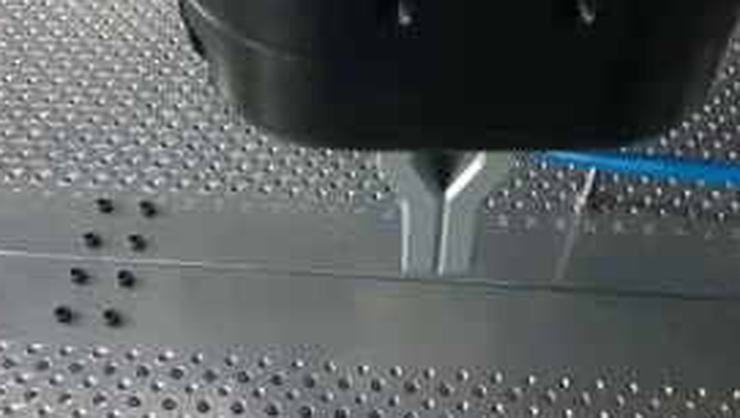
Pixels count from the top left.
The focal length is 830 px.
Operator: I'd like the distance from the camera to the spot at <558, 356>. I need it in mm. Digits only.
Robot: 506
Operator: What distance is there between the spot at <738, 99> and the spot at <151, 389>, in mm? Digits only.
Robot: 493
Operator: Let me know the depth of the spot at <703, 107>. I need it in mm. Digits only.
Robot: 655
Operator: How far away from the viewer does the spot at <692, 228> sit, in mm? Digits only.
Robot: 573
